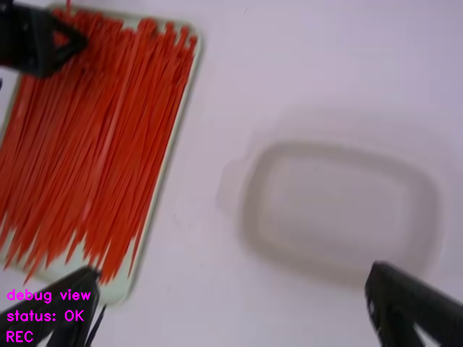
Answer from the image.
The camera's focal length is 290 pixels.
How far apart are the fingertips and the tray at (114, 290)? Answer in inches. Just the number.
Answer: 12.6
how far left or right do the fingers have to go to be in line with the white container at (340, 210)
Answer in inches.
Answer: 4.6 right
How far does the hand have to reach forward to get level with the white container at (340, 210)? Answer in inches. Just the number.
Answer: 7.6
